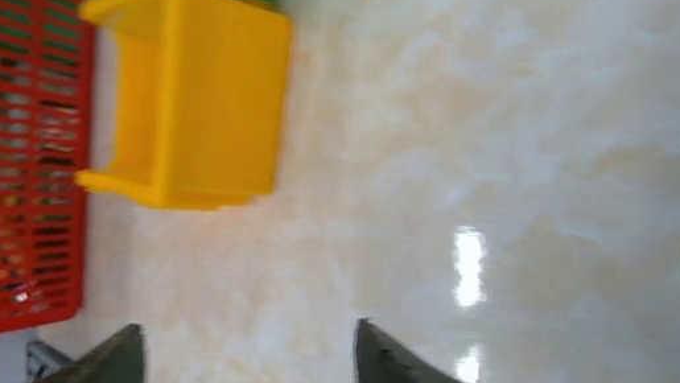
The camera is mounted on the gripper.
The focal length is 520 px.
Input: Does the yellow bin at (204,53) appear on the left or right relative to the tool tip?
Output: Left
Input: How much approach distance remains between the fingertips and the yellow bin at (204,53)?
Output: 168 millimeters
